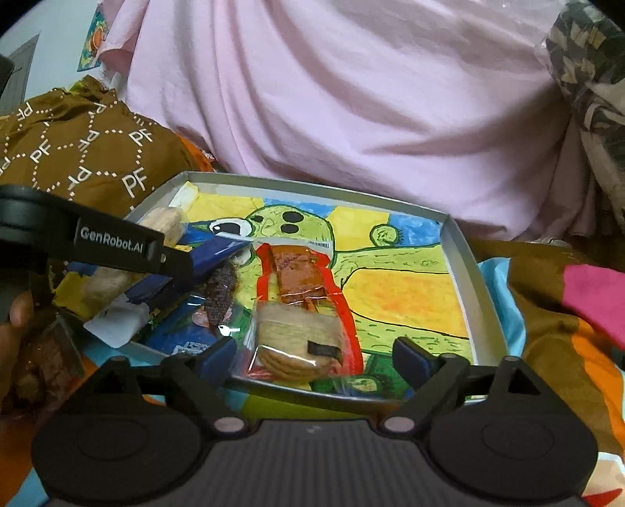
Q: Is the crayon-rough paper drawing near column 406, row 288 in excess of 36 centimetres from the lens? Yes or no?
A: No.
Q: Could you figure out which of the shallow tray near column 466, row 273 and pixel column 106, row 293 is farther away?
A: The shallow tray near column 466, row 273.
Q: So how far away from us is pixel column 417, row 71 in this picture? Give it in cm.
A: 32.5 centimetres.
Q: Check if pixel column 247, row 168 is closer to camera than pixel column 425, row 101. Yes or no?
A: No.
